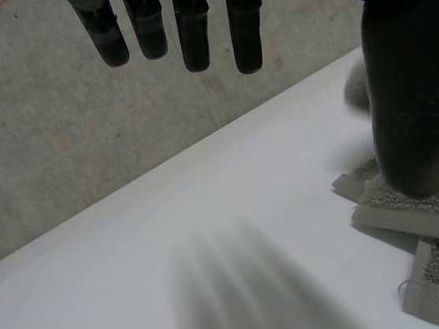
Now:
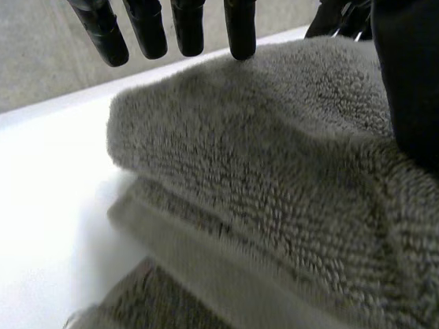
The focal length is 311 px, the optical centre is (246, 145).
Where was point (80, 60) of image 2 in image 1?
[213, 106]
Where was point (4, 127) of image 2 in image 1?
[180, 172]
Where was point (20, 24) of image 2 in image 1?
[170, 88]
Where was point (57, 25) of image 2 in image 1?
[194, 82]
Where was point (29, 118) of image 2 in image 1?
[194, 161]
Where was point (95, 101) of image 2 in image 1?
[239, 138]
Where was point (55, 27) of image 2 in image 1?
[193, 83]
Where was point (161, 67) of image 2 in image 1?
[275, 96]
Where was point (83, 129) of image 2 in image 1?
[250, 165]
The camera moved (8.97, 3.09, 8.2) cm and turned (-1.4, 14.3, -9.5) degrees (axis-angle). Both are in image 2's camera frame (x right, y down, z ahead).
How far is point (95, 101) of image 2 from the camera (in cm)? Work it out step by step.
Match in image 1: (239, 138)
Lens distortion: small
Corrected for the turn = (239, 138) rotated by (1.4, -14.3, 9.5) degrees = (162, 122)
Shift in x = 162 − 95 = 67 px
Pixels from centre = 162 − 246 = -84 px
Depth = (focal length × move right − pixels from centre × move ahead) ÷ shift = (311 × 8.97 − (-84) × 8.2) ÷ 67 = (2789.67 − (-688.8)) ÷ 67 = 3478.47 ÷ 67 = 51.9 cm
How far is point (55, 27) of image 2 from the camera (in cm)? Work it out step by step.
Match in image 1: (193, 83)
Lens distortion: small
Corrected for the turn = (193, 83) rotated by (1.4, -14.3, 9.5) degrees = (121, 55)
Shift in x = 121 − 55 = 66 px
Pixels from centre = 121 − 246 = -125 px
Depth = (focal length × move right − pixels from centre × move ahead) ÷ shift = (311 × 8.97 − (-125) × 8.2) ÷ 66 = (2789.67 − (-1025)) ÷ 66 = 3814.67 ÷ 66 = 57.8 cm
